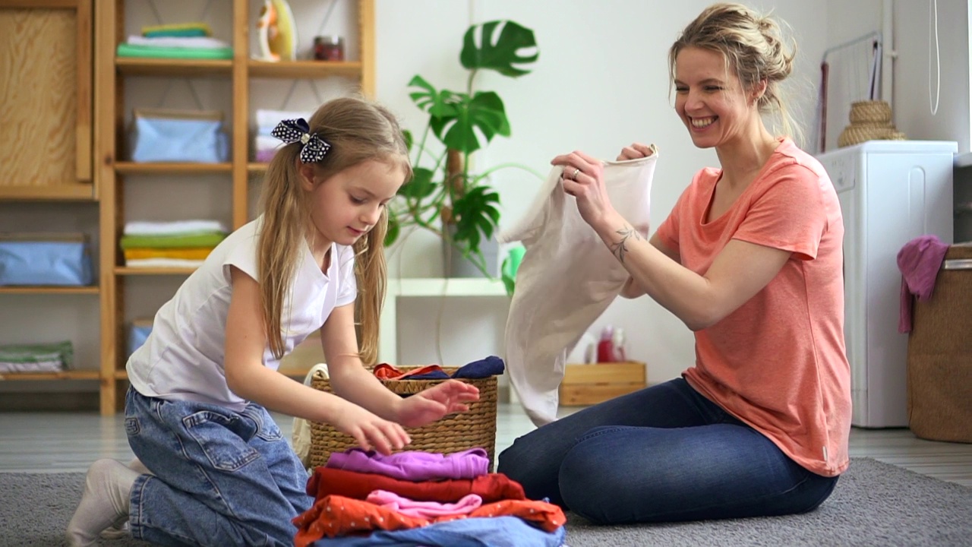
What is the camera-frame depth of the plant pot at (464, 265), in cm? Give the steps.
Edge pixels: (441, 249), (499, 249)
Actual size parallel to the image plane ~ 23.9 cm
Size in the image = 499 - 441 = 58 px
Focal length ~ 980 px
Distance from the camera = focal length * actual size / size in the image = 980 * 23.9 / 58 = 403.8 cm
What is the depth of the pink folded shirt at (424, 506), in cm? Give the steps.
Edge pixels: (365, 501), (479, 506)
Actual size parallel to the image plane ~ 15.8 cm
Size in the image = sqrt((479 - 365)**2 + (506 - 501)**2) = 114 px
Distance from the camera = focal length * actual size / size in the image = 980 * 15.8 / 114 = 135.8 cm
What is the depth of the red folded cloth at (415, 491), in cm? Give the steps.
Edge pixels: (307, 484), (522, 487)
Actual size parallel to the image plane ~ 31.0 cm
Size in the image = sqrt((522 - 307)**2 + (487 - 484)**2) = 215 px
Distance from the camera = focal length * actual size / size in the image = 980 * 31.0 / 215 = 141.3 cm
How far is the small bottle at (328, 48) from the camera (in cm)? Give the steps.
Edge pixels: (313, 48), (344, 48)
Actual size parallel to the image plane ~ 12.9 cm
Size in the image = 344 - 313 = 31 px
Distance from the camera = focal length * actual size / size in the image = 980 * 12.9 / 31 = 407.8 cm
